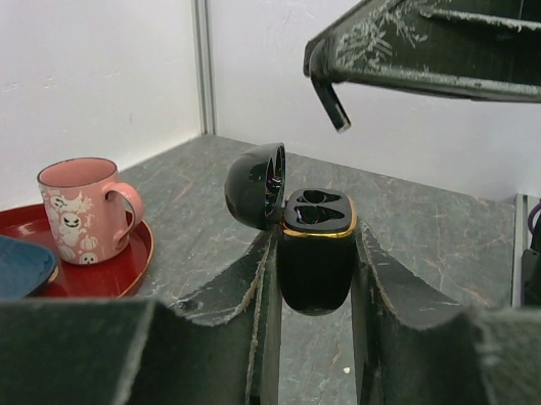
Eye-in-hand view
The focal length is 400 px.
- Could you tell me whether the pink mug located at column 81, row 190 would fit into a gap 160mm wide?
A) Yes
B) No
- A
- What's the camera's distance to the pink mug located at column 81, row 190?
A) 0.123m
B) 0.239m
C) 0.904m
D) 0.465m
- D
